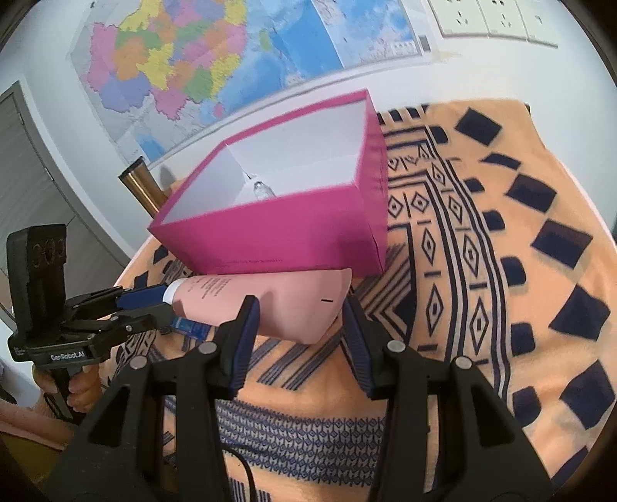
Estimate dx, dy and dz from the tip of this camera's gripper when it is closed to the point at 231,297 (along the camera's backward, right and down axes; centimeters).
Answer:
(-1.5, -4.4, -0.2)

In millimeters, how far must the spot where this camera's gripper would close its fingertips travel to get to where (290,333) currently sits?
16

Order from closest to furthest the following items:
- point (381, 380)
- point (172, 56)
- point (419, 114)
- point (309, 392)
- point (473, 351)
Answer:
point (381, 380)
point (473, 351)
point (309, 392)
point (419, 114)
point (172, 56)

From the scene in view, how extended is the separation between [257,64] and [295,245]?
35.4cm

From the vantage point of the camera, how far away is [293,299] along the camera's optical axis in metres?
0.124

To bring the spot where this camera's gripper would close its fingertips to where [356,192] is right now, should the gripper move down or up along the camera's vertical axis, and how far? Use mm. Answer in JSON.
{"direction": "up", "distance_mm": 68}

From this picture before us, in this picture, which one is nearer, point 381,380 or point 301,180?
point 381,380

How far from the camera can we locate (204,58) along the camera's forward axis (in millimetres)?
338

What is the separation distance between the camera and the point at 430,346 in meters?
0.144

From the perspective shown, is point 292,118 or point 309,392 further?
point 292,118

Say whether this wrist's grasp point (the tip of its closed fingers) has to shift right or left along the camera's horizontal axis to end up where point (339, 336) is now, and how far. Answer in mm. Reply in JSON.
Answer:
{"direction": "right", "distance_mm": 32}

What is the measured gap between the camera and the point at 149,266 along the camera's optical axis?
0.444 metres

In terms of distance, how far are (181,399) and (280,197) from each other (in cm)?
14.2

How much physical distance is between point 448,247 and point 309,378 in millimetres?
171

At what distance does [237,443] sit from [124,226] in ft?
4.416

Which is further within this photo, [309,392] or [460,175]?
[460,175]

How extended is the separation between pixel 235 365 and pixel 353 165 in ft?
1.112

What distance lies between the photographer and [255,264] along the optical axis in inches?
10.18

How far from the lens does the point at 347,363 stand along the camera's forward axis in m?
0.166

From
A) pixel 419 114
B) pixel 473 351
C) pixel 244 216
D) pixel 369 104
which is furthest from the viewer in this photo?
pixel 419 114

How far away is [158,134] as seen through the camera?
1.722 ft

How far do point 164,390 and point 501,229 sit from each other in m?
0.278

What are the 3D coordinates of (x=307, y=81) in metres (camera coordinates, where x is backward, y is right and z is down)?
(-0.341, 0.014, -0.277)

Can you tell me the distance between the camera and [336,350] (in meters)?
0.178

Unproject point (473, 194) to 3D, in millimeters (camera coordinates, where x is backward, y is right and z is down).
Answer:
(-219, 203, -57)

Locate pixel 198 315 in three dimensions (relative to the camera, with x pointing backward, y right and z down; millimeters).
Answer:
(-156, -74, 53)

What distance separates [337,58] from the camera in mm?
295
